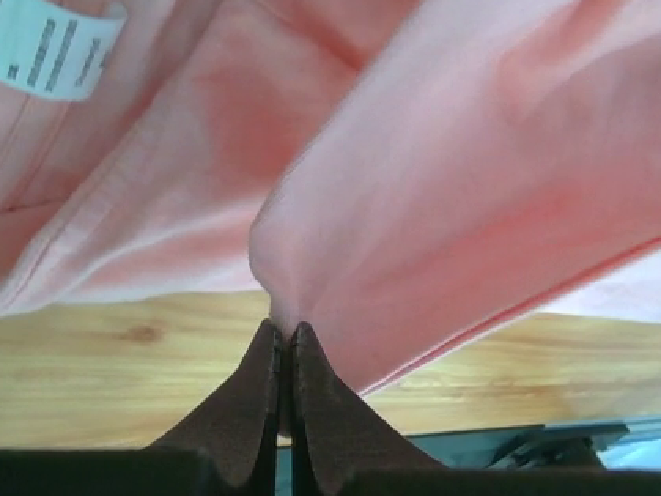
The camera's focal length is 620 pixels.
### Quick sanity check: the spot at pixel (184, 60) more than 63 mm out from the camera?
Yes.

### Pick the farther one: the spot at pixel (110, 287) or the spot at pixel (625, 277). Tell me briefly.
The spot at pixel (625, 277), it's more distant.

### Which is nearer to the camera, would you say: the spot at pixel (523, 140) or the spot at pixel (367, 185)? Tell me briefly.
The spot at pixel (367, 185) is nearer the lens.

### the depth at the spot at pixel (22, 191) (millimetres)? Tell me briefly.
Estimated at 167 mm.

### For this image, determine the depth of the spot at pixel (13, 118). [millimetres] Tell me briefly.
Around 149 mm.

